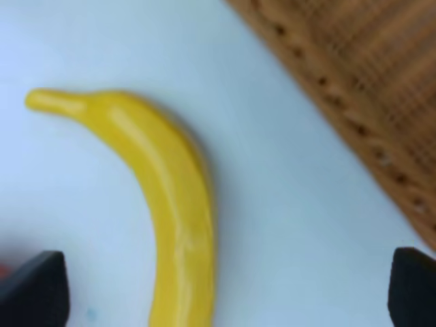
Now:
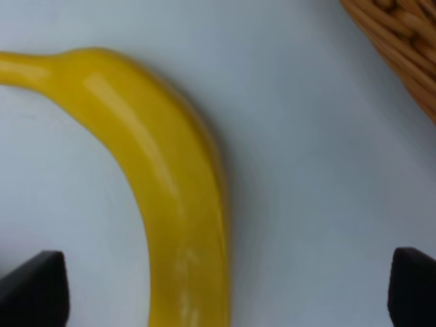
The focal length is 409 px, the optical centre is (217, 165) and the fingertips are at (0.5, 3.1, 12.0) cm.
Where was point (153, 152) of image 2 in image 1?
[161, 167]
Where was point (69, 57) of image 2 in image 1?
[98, 96]
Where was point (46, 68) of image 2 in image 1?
[81, 103]
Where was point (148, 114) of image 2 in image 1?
[157, 139]
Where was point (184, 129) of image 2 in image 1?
[183, 150]
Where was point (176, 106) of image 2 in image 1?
[177, 134]
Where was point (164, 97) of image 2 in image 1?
[169, 127]
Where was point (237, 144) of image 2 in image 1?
[223, 161]
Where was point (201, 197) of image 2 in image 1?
[195, 199]
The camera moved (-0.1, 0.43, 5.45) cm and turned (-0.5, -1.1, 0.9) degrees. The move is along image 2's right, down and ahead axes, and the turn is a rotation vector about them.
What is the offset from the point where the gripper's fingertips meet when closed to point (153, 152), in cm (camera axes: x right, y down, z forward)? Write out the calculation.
In image 1: (161, 167)
Lens distortion: small
Corrected for the turn = (161, 167) rotated by (0.5, 1.1, -0.9) degrees = (169, 164)
Disparity in x = 169 - 153 = 16 px
Pixels from centre = 169 - 217 = -48 px
Depth = (focal length * move right - pixels from centre * move ahead) / disparity = (409 * (-0.1) - (-48) * 5.45) / 16 = (-40.9 - (-261.6)) / 16 = 220.7 / 16 = 13.8 cm
Right of the camera = (x - centre x) * depth / focal length = (153 - 217) * 13.8 / 409 = -2.2 cm
Down from the camera = (y - centre y) * depth / focal length = (152 - 165) * 13.8 / 409 = -0.4 cm
Offset = (right, down, depth) - fingertips = (-2.2, -0.4, 13.8) - (0.5, 3.1, 12.0) = (-2.7, -3.5, 1.8) cm
Is that point where the fingertips would close? no
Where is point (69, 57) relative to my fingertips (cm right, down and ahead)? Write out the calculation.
In image 1: (98, 96)
Lens distortion: small
Corrected for the turn = (98, 96) rotated by (0.5, 1.1, -0.9) degrees = (105, 95)
Disparity in y = 95 - 57 = 38 px
Pixels from centre = 95 - 165 = -70 px
Depth = (focal length * move down - pixels from centre * move ahead) / disparity = (409 * 0.43 - (-70) * 5.45) / 38 = (175.87 - (-381.5)) / 38 = 557.37 / 38 = 14.7 cm
Right of the camera = (x - centre x) * depth / focal length = (69 - 217) * 14.7 / 409 = -5.3 cm
Down from the camera = (y - centre y) * depth / focal length = (57 - 165) * 14.7 / 409 = -3.9 cm
Offset = (right, down, depth) - fingertips = (-5.3, -3.9, 14.7) - (0.5, 3.1, 12.0) = (-5.8, -7.0, 2.7) cm
Is that point where the fingertips would close? no
